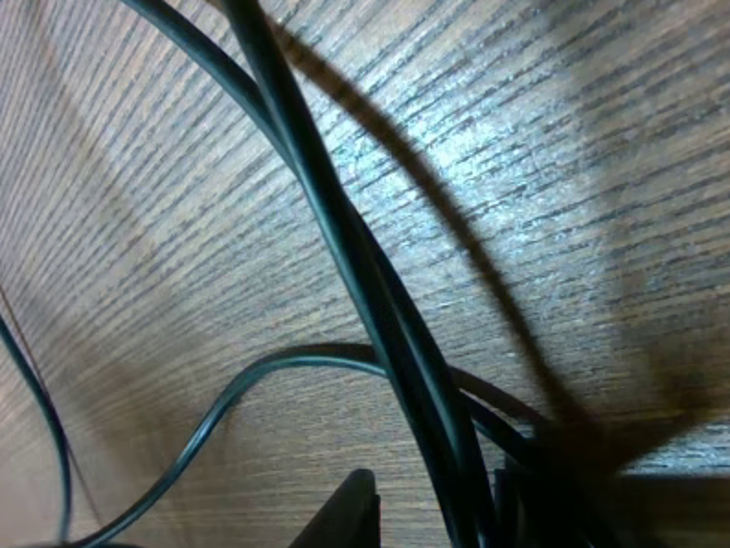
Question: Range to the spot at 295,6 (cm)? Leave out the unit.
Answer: 9.0

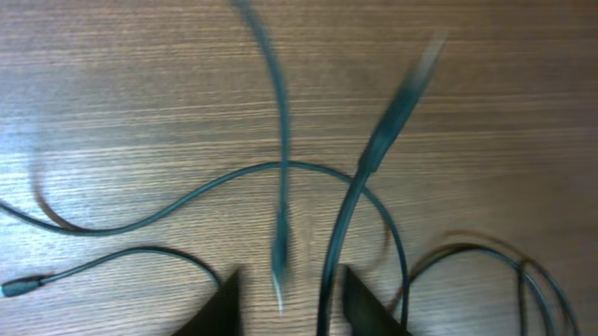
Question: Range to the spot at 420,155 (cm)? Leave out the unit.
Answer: 23.2

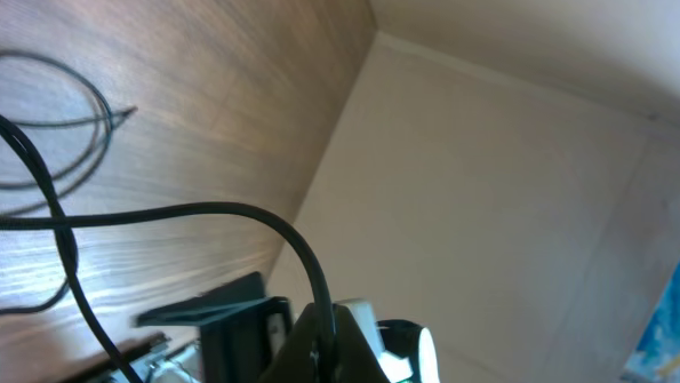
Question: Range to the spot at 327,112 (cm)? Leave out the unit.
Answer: 85.1

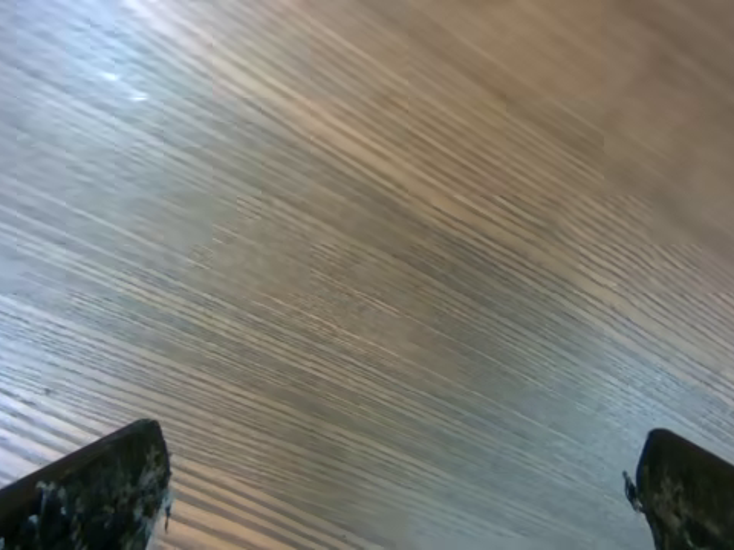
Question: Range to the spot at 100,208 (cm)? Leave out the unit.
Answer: 17.1

